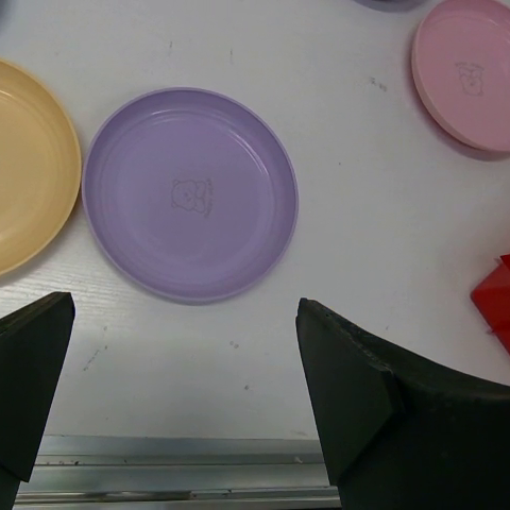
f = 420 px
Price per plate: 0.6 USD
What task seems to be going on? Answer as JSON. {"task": "picking up or sorting plates"}
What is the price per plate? 0.6 USD
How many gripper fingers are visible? There are two gripper fingers visible.
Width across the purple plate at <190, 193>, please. 202 mm
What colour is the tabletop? White
